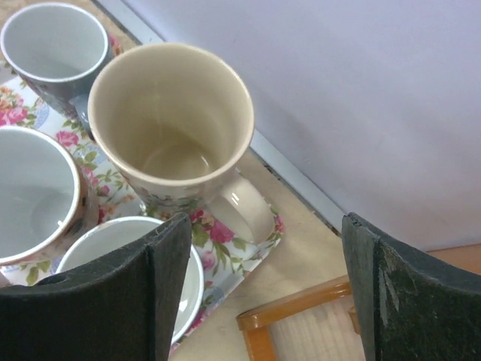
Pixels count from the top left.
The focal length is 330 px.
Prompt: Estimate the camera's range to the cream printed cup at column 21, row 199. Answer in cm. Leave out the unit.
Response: 25

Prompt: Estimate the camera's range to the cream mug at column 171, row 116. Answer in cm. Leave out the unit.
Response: 25

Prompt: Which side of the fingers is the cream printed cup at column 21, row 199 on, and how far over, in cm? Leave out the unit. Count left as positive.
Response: 19

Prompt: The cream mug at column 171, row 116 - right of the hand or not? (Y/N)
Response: N

